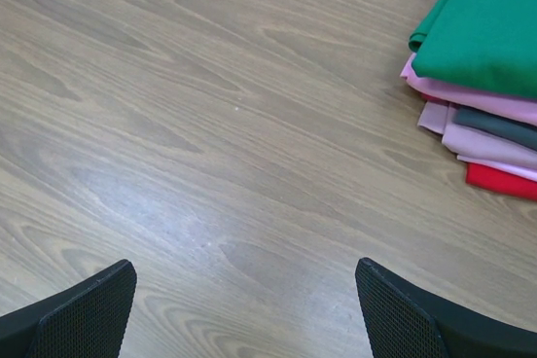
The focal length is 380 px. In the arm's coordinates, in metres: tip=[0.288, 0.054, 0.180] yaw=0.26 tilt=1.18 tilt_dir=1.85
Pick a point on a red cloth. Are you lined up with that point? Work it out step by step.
Red cloth: pixel (487, 178)
Going straight down, the gripper lands at: (259, 304)
Error right in the picture ≈ 0.193 m
Error up in the picture ≈ 0.100 m
Picture right, in the arm's axes = (cos(yaw), sin(yaw)) = (cos(0.26), sin(0.26)) = (0.966, 0.257)
Picture up, in the arm's axes = (-sin(yaw), cos(yaw)) = (-0.257, 0.966)
Move = error right × picture right + error up × picture up = 0.193 × (0.966, 0.257) + 0.100 × (-0.257, 0.966) = (0.161, 0.146) m
New position = tip + move = (0.288, 0.054) + (0.161, 0.146) = (0.449, 0.200) m
Length of the move = √(0.161² + 0.146²) = 0.217 m
Lined up (within 0.02 m)? 0.217 ≥ 0.02, so no
